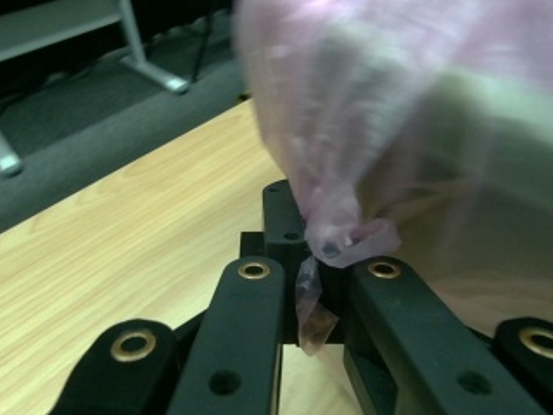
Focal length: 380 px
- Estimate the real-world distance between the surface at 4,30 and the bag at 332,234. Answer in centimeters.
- 181.8 centimeters
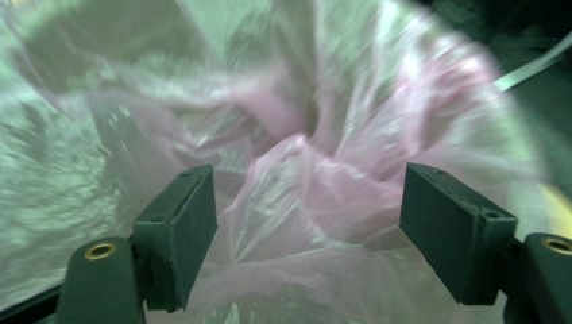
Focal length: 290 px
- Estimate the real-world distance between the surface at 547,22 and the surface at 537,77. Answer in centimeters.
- 30.9 centimeters
